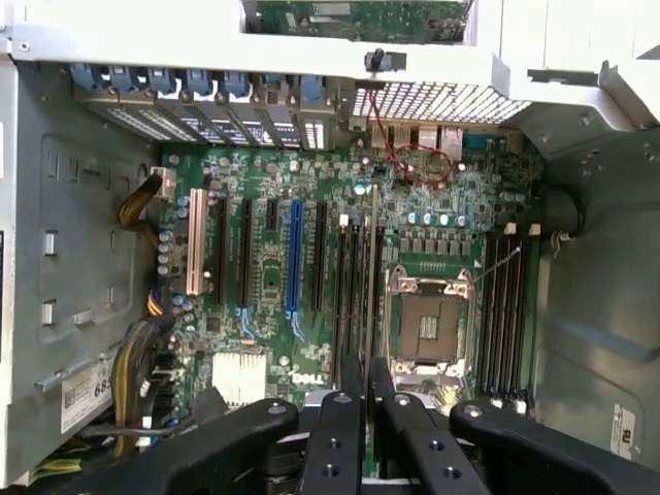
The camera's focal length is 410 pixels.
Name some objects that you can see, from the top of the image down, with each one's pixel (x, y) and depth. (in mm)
1. green computer motherboard: [376, 21], 293 mm
2. red wire: [391, 157], 334 mm
3. black yellow cable bundle: [129, 213], 269 mm
4. green computer motherboard: [272, 263], 338 mm
5. silver metal computer case: [72, 284], 239 mm
6. black yellow cable bundle: [155, 308], 302 mm
7. black yellow cable bundle: [133, 363], 259 mm

